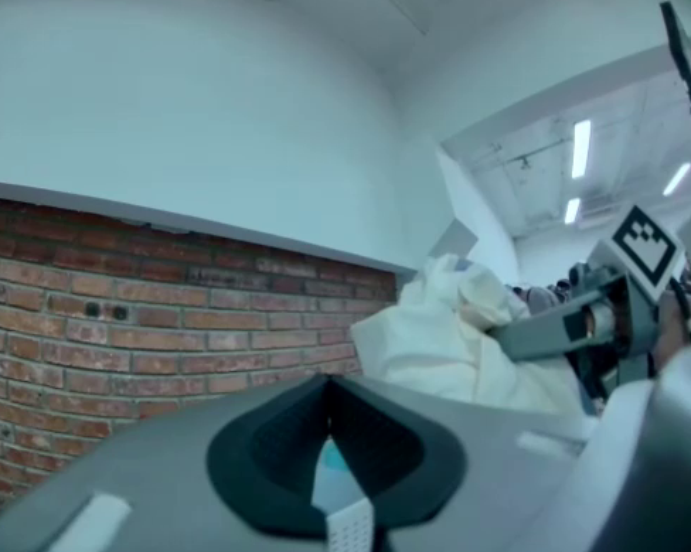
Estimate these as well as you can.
From the spot at (334,159), how far is the spot at (207,326) in cm? -> 71.7
I want the one farther from the camera, the spot at (310,258) or the spot at (235,145). -> spot at (310,258)
Tell me if the spot at (283,162) is farther away than the spot at (177,402). True or false? -> True
When you look at this photo, can you tell me which of the two, the spot at (207,326) or the spot at (334,159), is positioned farther away from the camera that took it? -> spot at (334,159)
depth from camera for the spot at (373,296)
(in cm) -> 96.3
